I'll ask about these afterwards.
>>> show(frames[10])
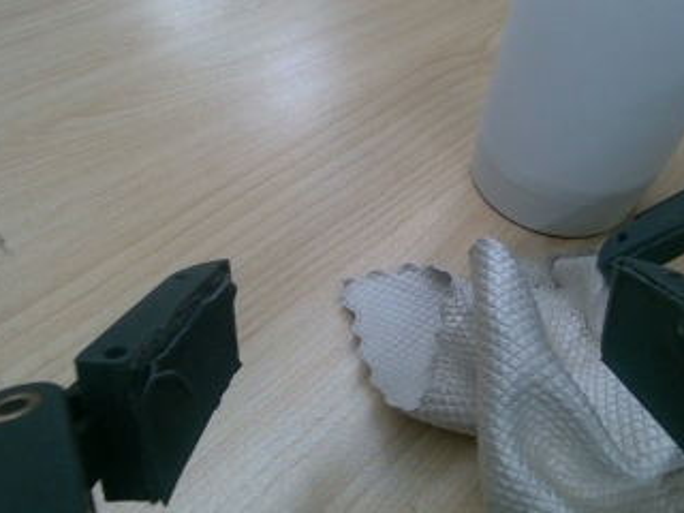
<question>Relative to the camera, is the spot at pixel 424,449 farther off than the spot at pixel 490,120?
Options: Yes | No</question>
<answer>No</answer>
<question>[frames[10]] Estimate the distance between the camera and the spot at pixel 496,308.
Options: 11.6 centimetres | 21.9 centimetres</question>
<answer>11.6 centimetres</answer>
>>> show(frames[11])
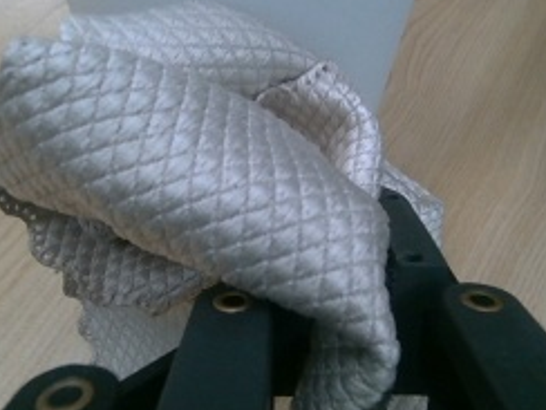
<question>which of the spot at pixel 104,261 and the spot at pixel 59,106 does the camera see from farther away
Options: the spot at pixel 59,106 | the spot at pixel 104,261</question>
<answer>the spot at pixel 104,261</answer>
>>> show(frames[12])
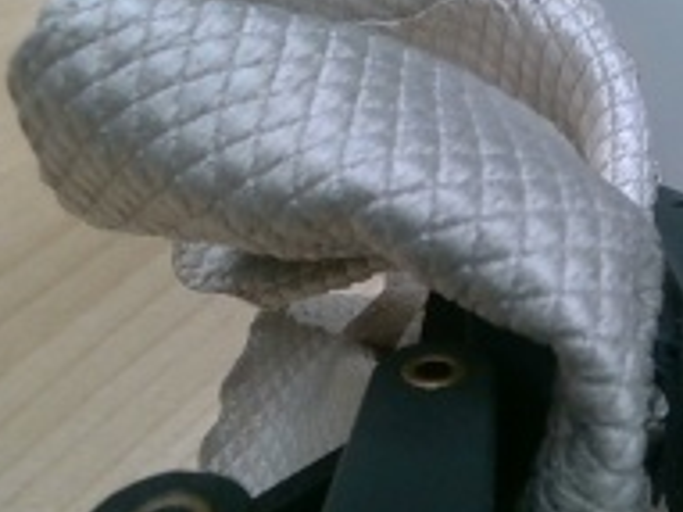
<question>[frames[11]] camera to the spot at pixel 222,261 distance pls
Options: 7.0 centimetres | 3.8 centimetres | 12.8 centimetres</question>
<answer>7.0 centimetres</answer>
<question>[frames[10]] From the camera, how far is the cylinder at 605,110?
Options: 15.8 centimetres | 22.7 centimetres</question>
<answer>15.8 centimetres</answer>
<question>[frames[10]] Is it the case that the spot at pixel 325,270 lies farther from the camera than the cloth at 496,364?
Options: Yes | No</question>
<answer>Yes</answer>
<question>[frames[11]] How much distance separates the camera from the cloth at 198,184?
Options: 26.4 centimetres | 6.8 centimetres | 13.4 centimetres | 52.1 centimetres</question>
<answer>6.8 centimetres</answer>
